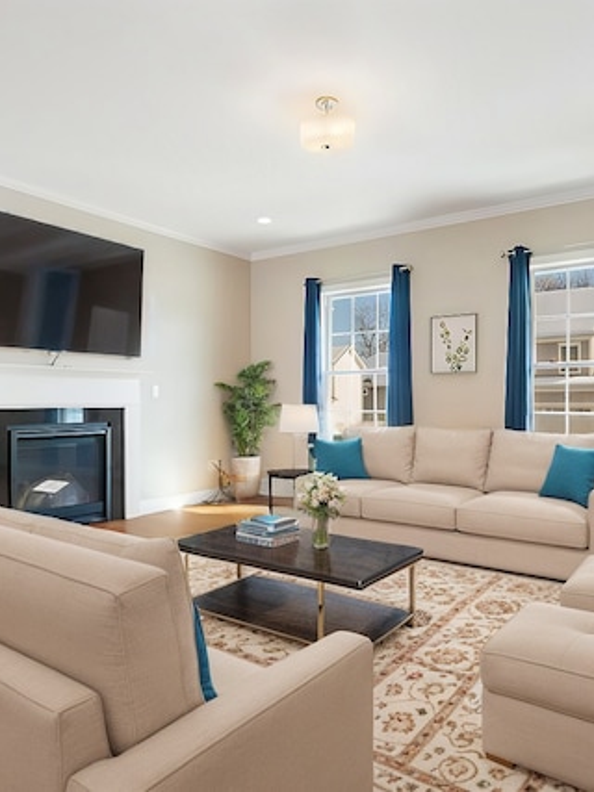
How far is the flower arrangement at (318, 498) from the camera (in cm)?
309.4
